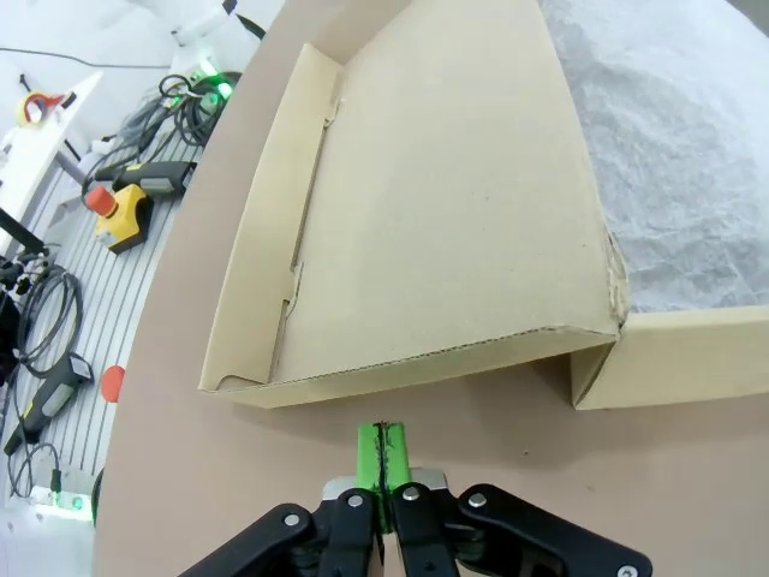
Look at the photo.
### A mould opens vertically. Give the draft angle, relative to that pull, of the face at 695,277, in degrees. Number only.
72

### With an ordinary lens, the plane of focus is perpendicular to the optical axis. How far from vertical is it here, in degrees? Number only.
58

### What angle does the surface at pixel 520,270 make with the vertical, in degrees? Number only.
56

